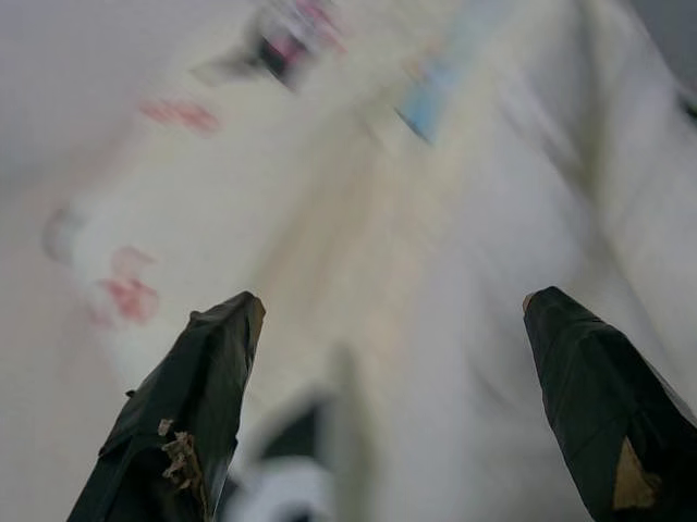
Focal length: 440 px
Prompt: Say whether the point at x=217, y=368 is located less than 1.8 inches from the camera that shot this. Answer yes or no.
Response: No

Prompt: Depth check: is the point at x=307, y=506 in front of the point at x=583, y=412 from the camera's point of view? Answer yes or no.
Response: No

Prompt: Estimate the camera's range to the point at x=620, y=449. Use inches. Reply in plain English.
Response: The point at x=620, y=449 sits 2.7 inches from the camera.

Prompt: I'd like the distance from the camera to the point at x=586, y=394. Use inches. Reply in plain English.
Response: The camera is separated from the point at x=586, y=394 by 3.1 inches.

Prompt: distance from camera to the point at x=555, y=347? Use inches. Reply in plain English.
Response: The distance from the camera to the point at x=555, y=347 comes out to 3.6 inches.

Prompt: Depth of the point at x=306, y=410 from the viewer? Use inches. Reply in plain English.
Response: Along the camera's viewing axis, the point at x=306, y=410 is 6.1 inches out.

